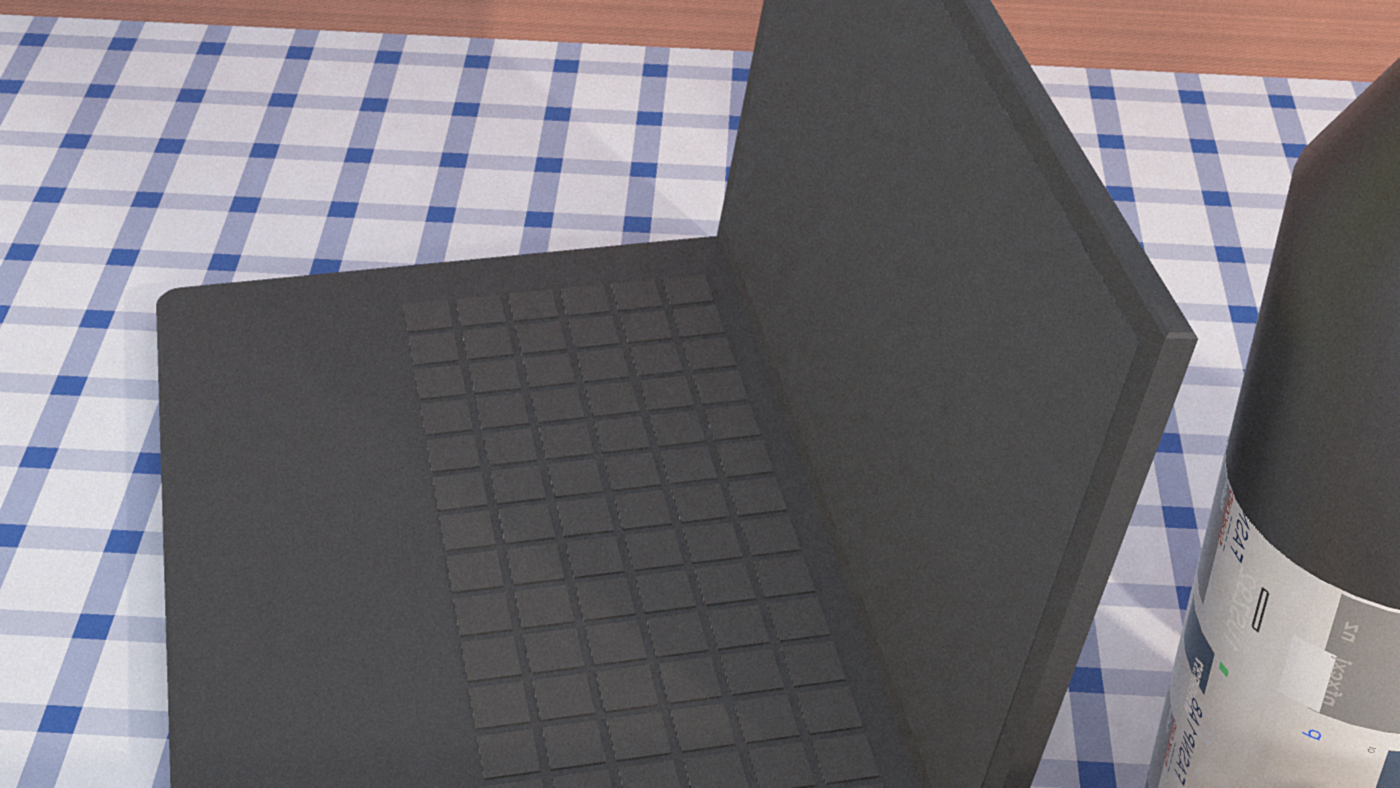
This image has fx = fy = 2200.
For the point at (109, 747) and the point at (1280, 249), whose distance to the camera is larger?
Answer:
the point at (109, 747)
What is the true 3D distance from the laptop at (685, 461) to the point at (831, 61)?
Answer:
14.0 centimetres
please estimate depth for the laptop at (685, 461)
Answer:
73.2 centimetres
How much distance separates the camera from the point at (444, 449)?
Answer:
73.3 centimetres
